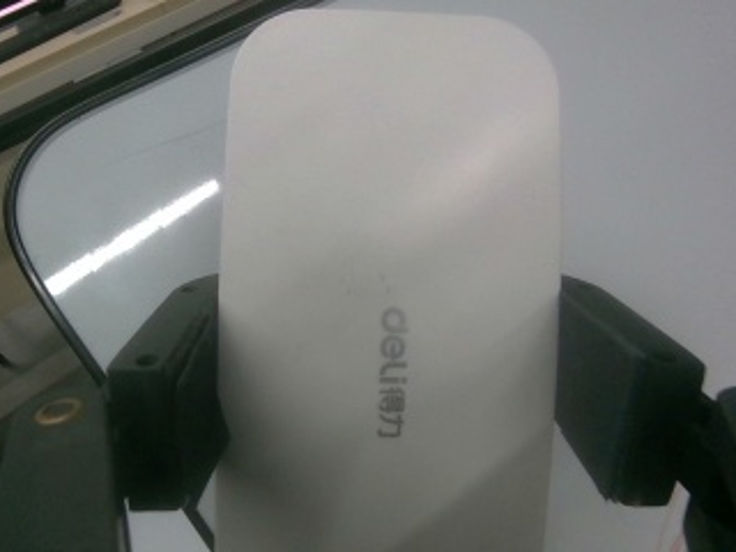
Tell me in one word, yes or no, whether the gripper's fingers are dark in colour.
Yes

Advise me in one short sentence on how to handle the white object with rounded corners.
Hold it evenly by its two long sides so it doesn't slip or twist.

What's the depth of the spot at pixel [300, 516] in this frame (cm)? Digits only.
8.0

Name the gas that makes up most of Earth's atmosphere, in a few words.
Nitrogen gas

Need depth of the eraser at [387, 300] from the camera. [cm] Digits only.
8.2

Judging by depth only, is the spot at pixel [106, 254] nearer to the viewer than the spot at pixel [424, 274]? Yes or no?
No.

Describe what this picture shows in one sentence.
A white, rounded rectangular object with grey "deli" branding sits between two black gripper fingers, above a smooth pale surface with a dark-edged rounded border.

